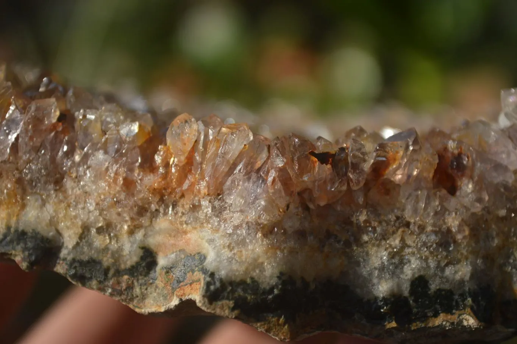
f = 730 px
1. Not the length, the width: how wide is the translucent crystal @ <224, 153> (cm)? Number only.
0.5
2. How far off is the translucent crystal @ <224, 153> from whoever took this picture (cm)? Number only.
11.8
